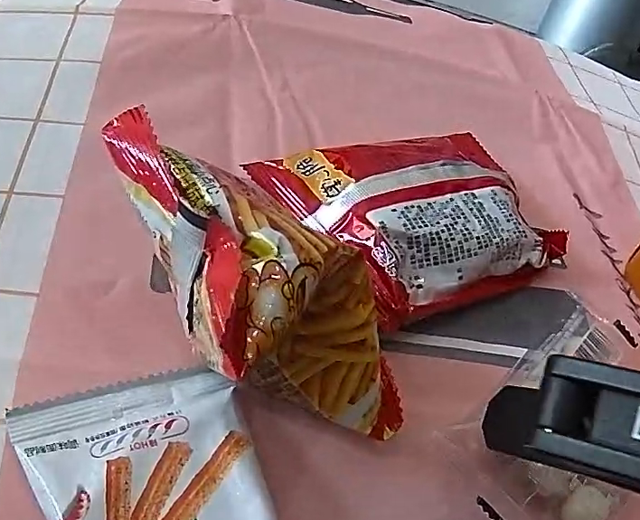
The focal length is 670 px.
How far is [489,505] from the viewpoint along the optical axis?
0.629 feet

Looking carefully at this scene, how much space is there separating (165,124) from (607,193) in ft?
0.77

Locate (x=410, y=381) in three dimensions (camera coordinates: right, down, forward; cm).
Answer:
(3.0, 3.8, 21.7)

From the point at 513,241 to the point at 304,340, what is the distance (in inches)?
4.52

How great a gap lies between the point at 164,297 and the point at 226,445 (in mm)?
75

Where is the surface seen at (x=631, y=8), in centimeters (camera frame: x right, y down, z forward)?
(77.8, -64.1, 145.5)

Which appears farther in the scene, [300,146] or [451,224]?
[300,146]

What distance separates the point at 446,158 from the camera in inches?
10.67

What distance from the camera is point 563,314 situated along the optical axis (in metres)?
0.27

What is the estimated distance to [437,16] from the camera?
45.7 cm

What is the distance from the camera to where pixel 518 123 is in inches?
14.60

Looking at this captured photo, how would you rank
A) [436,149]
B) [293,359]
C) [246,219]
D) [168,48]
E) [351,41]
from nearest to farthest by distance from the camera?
[246,219] → [293,359] → [436,149] → [168,48] → [351,41]

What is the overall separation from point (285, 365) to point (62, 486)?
6.8 cm

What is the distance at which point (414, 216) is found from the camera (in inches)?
9.50

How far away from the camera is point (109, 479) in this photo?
0.14 metres

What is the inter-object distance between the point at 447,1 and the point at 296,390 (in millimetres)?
1679

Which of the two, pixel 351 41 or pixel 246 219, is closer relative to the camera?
pixel 246 219

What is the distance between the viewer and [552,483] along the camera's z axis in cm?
19.5

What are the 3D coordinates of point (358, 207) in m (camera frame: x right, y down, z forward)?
(0.014, -0.019, 0.240)

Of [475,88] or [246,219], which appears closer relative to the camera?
[246,219]

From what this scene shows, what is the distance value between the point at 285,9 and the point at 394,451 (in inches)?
11.38

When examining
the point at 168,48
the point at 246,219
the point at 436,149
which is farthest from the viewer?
the point at 168,48

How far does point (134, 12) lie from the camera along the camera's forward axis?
13.58 inches
